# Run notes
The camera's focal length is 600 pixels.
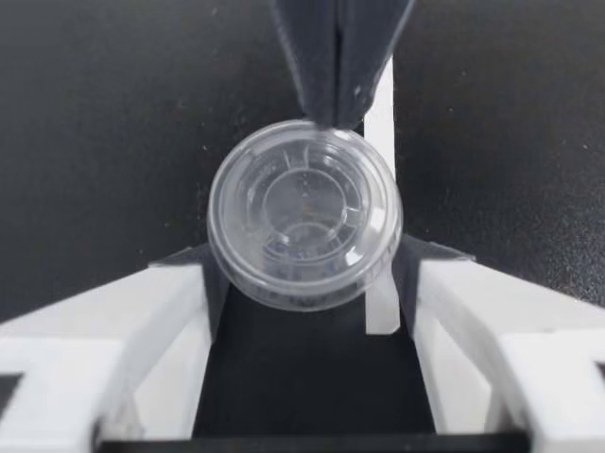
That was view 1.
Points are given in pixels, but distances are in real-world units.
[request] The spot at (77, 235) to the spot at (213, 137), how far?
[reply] ~4.8 centimeters
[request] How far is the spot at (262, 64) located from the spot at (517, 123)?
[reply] ~8.0 centimeters
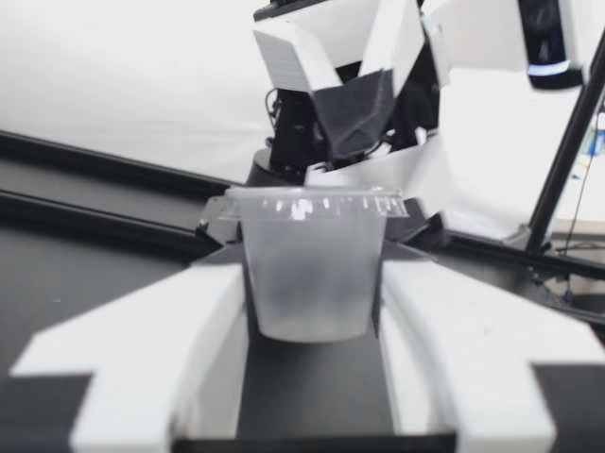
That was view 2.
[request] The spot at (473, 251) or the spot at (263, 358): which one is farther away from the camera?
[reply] The spot at (473, 251)
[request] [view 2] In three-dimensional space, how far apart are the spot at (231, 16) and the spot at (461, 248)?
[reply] ~43.5 centimeters
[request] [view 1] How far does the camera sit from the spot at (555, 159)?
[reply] ~17.6 centimeters
